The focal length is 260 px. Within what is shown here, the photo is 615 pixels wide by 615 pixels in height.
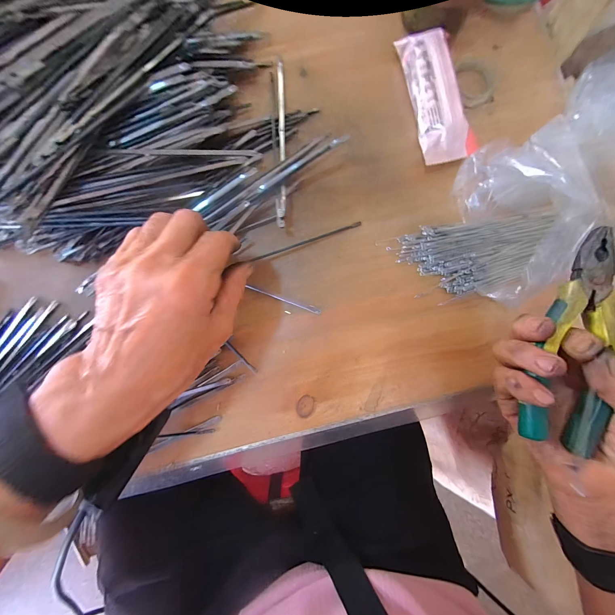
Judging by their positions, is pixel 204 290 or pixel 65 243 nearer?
pixel 204 290

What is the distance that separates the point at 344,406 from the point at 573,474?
0.162 meters

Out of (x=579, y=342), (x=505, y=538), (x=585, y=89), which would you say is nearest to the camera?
(x=579, y=342)

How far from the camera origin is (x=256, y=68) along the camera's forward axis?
0.266m

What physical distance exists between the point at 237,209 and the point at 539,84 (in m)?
0.338

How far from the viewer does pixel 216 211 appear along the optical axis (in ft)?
0.753

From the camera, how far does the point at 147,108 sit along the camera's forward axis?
0.704 ft

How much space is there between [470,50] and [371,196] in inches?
7.58

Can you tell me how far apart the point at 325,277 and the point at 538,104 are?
281mm

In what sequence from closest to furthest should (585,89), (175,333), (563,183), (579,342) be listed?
(175,333)
(579,342)
(563,183)
(585,89)

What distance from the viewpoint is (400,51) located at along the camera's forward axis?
26.0 cm

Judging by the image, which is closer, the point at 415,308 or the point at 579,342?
the point at 579,342

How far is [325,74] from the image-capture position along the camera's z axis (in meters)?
0.268

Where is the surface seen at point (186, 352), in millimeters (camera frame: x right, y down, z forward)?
(-71, 26, 151)

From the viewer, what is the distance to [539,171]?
19.4 centimetres

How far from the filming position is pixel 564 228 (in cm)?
19.2

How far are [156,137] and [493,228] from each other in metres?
0.315

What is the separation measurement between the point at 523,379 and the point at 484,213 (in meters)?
0.151

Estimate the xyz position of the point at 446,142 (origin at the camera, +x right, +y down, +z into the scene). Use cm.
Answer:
(13.3, -15.9, 24.8)

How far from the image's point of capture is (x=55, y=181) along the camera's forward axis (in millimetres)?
195

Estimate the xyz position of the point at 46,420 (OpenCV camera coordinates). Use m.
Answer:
(-0.135, 0.059, 0.134)

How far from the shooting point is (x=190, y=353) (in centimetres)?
15.3

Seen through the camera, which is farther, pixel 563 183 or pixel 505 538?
pixel 505 538
